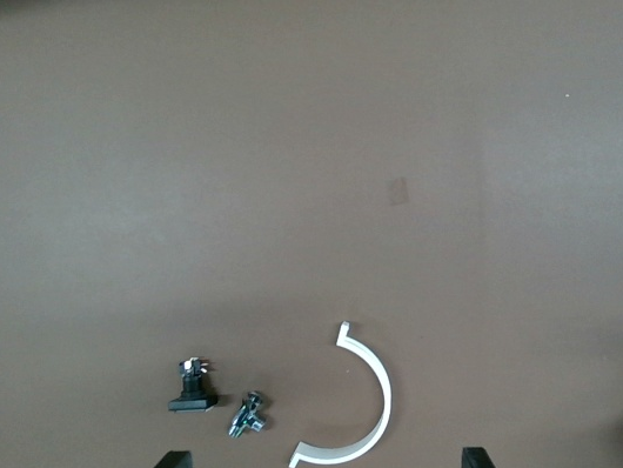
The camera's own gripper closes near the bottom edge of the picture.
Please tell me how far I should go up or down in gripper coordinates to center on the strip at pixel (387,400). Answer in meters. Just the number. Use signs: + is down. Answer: 0.110
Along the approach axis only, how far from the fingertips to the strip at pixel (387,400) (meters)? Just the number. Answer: 0.384
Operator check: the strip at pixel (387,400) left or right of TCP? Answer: right
